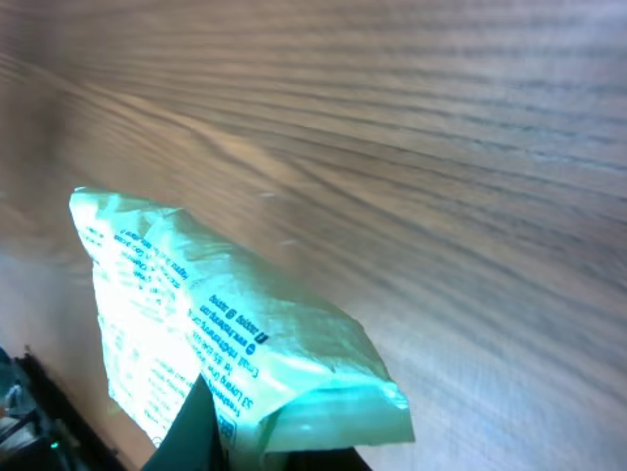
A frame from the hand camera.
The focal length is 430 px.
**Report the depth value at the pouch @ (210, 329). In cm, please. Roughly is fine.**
Estimated at 8 centimetres.

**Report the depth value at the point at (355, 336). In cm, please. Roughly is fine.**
Estimated at 8 centimetres.

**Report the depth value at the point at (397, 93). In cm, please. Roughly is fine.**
Estimated at 18 centimetres.

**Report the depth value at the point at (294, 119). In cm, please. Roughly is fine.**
Estimated at 21 centimetres.

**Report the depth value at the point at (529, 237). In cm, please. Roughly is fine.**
Estimated at 16 centimetres.

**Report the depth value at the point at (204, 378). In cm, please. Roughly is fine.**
Estimated at 8 centimetres.

